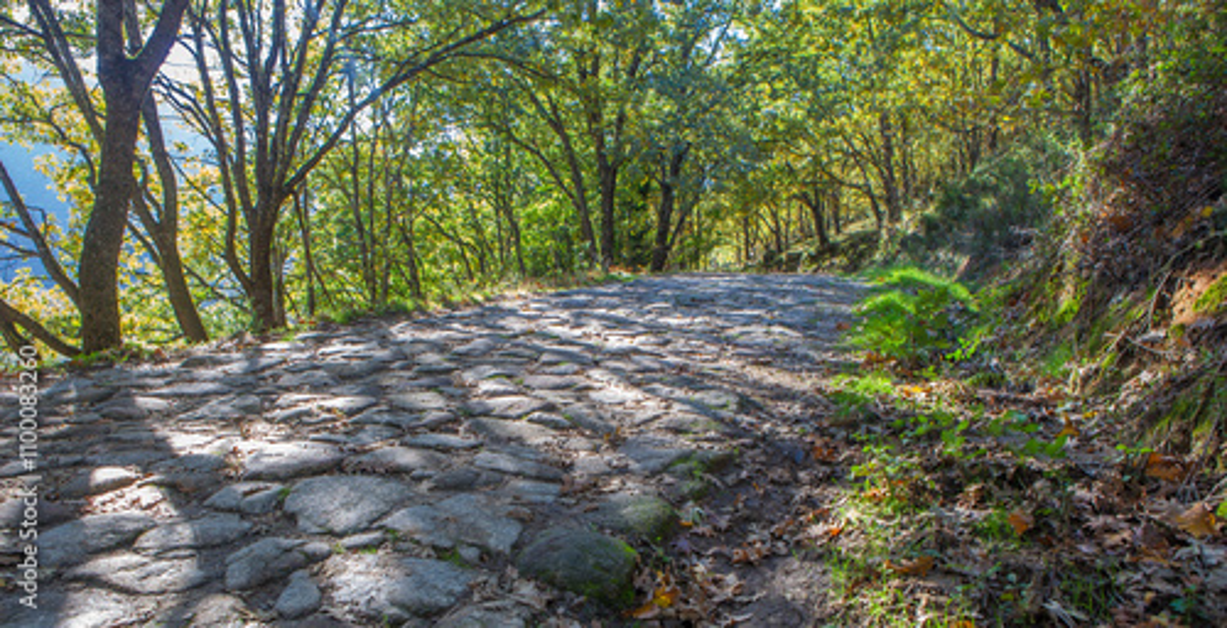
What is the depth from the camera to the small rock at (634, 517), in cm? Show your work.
Edges: (591, 517), (677, 517)
Actual size parallel to the image plane: about 34.1 cm
Size in the image = 677 - 591 = 86 px
Focal length: about 630 px
Distance from the camera = focal length * actual size / size in the image = 630 * 34.1 / 86 = 249.8 cm
